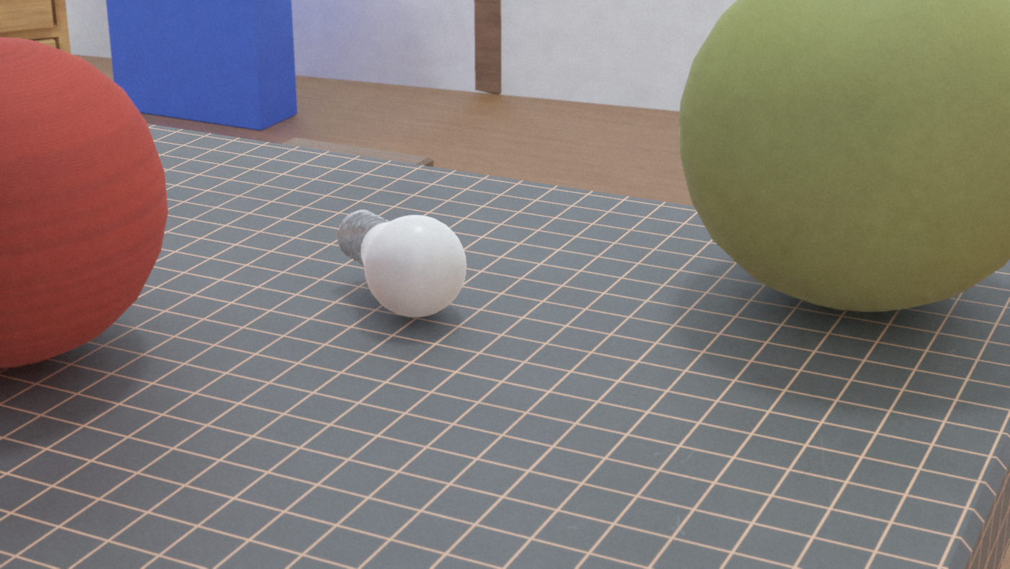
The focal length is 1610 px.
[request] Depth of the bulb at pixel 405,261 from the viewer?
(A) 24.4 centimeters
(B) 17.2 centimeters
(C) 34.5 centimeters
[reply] C
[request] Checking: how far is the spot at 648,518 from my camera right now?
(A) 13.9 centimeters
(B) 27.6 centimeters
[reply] B
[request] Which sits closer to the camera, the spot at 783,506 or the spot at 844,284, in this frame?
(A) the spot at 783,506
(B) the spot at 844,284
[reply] A
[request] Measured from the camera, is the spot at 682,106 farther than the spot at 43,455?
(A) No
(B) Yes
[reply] B
